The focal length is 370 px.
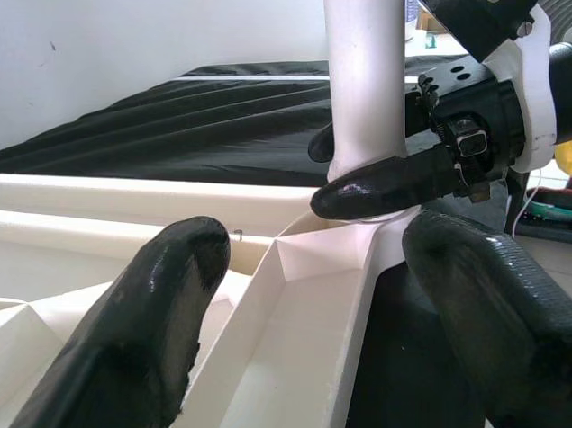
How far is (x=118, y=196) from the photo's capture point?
0.874 feet

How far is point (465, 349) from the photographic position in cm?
7.4

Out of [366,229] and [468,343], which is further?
[366,229]

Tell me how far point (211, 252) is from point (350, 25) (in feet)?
0.420

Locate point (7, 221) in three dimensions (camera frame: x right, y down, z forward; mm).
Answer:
(-207, 6, 268)

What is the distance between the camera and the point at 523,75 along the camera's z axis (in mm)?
143

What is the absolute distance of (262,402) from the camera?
15.0 centimetres

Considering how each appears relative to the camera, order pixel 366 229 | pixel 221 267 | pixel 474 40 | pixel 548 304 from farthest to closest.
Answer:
1. pixel 366 229
2. pixel 474 40
3. pixel 221 267
4. pixel 548 304

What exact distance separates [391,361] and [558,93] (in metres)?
0.141

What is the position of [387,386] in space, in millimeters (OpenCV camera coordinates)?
(47, 79, 165)

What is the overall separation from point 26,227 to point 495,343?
0.980ft

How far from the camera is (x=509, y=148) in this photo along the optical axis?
0.521 ft

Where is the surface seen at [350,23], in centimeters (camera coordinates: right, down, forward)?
(2.9, -8.5, 16.0)

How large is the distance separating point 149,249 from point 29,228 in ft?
0.797

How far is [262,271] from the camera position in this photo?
18.3 cm

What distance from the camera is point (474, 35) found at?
138mm

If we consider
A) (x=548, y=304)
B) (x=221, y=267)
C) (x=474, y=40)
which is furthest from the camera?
(x=474, y=40)

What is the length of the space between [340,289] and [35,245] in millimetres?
217

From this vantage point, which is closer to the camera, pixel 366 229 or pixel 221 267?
pixel 221 267

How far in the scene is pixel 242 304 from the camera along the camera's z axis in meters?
0.166

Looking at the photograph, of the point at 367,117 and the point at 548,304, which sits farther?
the point at 367,117

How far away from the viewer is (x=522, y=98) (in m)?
0.149

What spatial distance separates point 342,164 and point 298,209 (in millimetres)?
46
